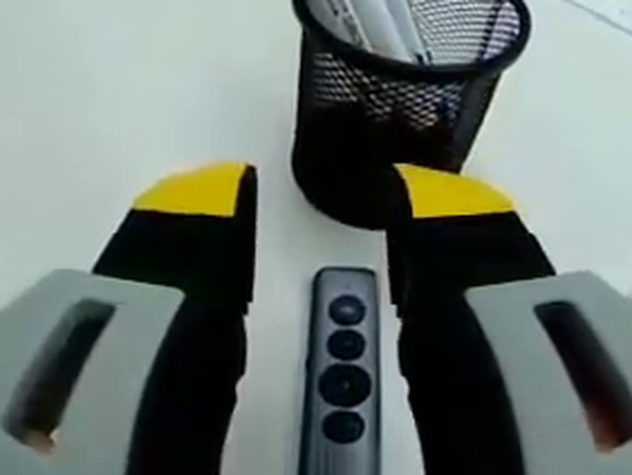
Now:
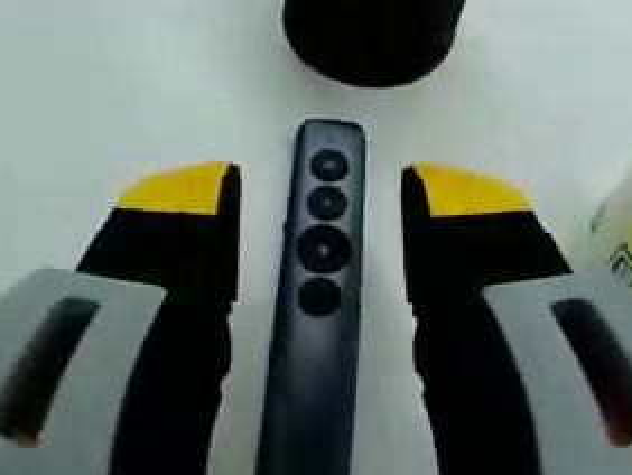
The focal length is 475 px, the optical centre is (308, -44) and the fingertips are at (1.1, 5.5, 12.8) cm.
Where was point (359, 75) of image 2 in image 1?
[369, 218]
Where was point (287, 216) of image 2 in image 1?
[309, 355]
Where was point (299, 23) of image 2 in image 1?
[310, 170]
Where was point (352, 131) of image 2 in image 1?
[367, 276]
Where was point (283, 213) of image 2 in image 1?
[304, 351]
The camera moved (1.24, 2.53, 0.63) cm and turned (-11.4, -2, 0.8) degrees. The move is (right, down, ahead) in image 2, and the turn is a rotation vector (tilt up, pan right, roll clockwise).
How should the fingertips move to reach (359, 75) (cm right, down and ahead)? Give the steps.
Same point in image 1: (369, 218)
Lens distortion: too large to triangulate
Estimated depth ≈ 18.8 cm
Right of the camera = (x - centre x) · depth / focal length = (359 - 308) · 18.8 / 475 = 2.0 cm
Down from the camera = (y - centre y) · depth / focal length = (75 - (-44)) · 18.8 / 475 = 4.7 cm
Offset = (right, down, depth) - fingertips = (2.0, 4.7, 18.8) - (1.1, 5.5, 12.8) = (0.9, -0.8, 6.0) cm
Would closing now pinch that exact spot? no
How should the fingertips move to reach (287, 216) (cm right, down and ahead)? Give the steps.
Same point in image 1: (309, 355)
Lens distortion: noticeable, but triangulation still works here
With the camera's turn undone = (309, 355) rotated by (11.4, 2, -0.8) degrees = (329, 215)
Disparity in x = 329 - 287 = 42 px
Pixels from centre = 329 - 308 = 21 px
Depth = (focal length · move right - pixels from centre · move ahead) / disparity = (475 · 1.24 - 21 · 0.63) / 42 = (589 - 13.23) / 42 = 575.77 / 42 = 13.7 cm
Right of the camera ≈ -0.7 cm
Down from the camera ≈ 8.4 cm
Offset = (right, down, depth) - fingertips = (-0.7, 8.4, 13.7) - (1.1, 5.5, 12.8) = (-1.8, 2.9, 0.9) cm
Would closing now pinch that exact spot? no
